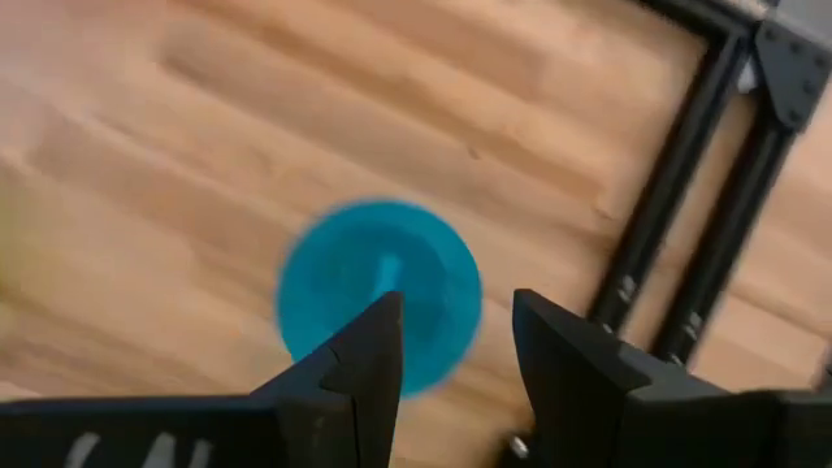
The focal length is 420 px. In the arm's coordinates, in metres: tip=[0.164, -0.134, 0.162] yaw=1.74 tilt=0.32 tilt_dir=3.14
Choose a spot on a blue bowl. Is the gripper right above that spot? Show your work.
Blue bowl: at (380, 247)
Spot straight below the gripper: (425, 249)
Gap right in the image ~ -0.030 m
Gap up in the image ~ 0.001 m
Image right, in the arm's axes = (cos(yaw), sin(yaw)) = (cos(1.74), sin(1.74)) = (-0.168, 0.986)
Image up, in the arm's axes = (-sin(yaw), cos(yaw)) = (-0.986, -0.168)
Move = gap right * image right + gap up * image up = -0.030 * (-0.168, 0.986) + 0.001 * (-0.986, -0.168) = (0.004, -0.030) m
New position = tip + move = (0.164, -0.134) + (0.004, -0.030) = (0.168, -0.164) m
Length of the move = sqrt(0.004**2 + (-0.030)**2) = 0.030 m
Lined up (within 0.02 m)? 0.030 >= 0.02, so no
